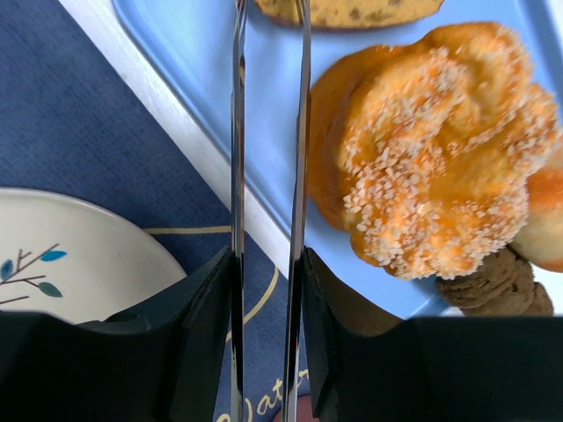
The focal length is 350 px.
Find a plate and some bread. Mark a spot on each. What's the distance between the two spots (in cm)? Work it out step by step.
Plate: pixel (79, 264), depth ≈ 19.5 cm
Bread: pixel (428, 138), depth ≈ 14.7 cm
Difference across the image ≈ 18.9 cm
Depth difference = 19.5 - 14.7 = 4.8 cm
Straight-line distance = √(difference across the image² + depth difference²) = √(18.9² + 4.8²) = 19.5 cm
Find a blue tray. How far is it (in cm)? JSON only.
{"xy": [185, 35], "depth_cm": 18.5}
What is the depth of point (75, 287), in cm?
19.8
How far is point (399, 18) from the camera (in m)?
0.187
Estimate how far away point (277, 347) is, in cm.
24.4
